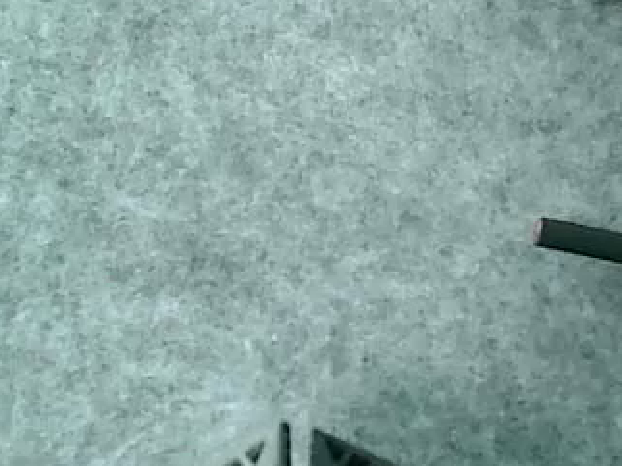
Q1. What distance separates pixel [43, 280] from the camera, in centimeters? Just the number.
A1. 16.9

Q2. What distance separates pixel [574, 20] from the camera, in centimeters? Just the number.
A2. 17.3

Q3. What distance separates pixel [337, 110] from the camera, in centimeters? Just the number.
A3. 17.2

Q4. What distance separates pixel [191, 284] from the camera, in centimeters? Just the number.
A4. 16.4

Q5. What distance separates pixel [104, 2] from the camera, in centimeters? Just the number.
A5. 18.7

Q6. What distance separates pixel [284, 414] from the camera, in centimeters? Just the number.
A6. 15.4

